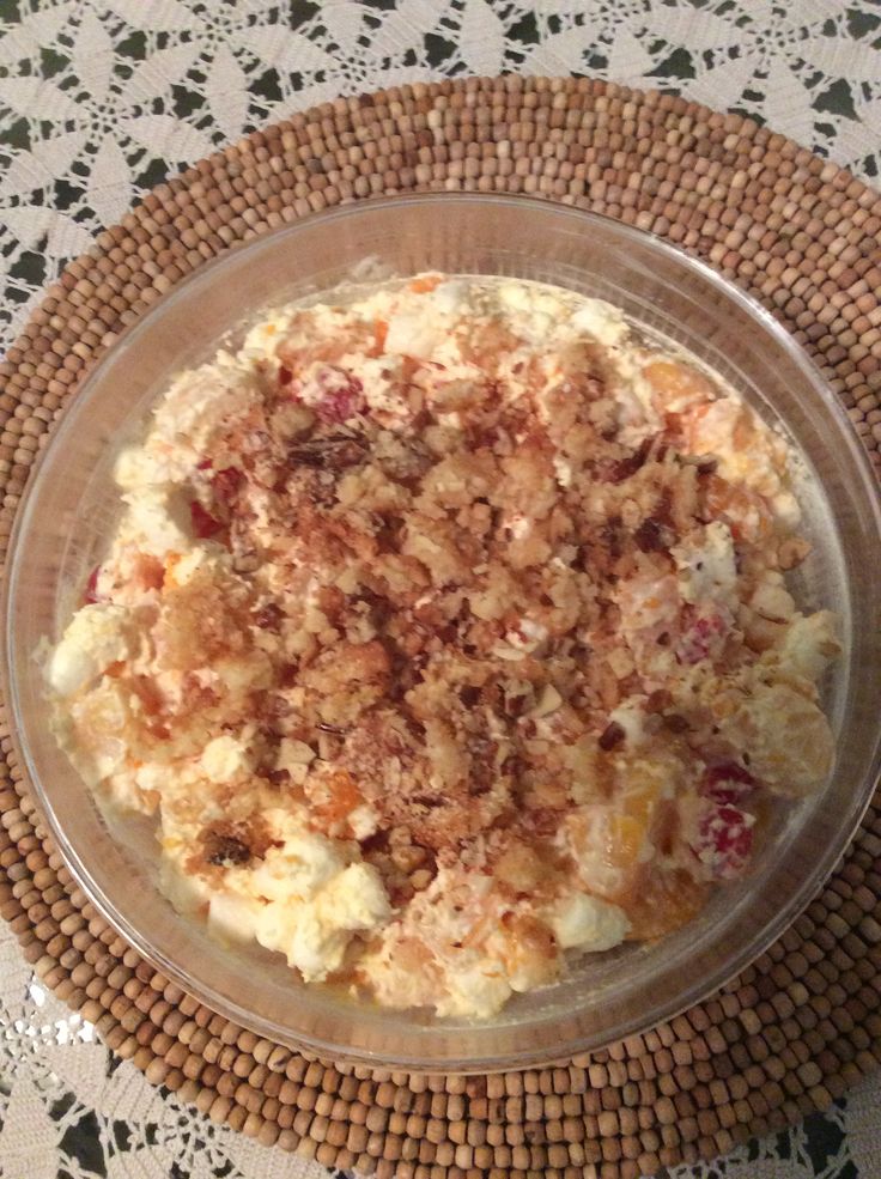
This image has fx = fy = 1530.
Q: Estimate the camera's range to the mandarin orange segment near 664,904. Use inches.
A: 15.0
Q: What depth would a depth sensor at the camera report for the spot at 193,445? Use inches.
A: 16.1
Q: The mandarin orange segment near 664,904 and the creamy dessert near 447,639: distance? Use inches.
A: 3.4
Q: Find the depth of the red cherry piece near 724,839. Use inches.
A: 15.0
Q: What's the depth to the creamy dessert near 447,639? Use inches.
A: 15.6
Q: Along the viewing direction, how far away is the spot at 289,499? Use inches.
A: 15.9
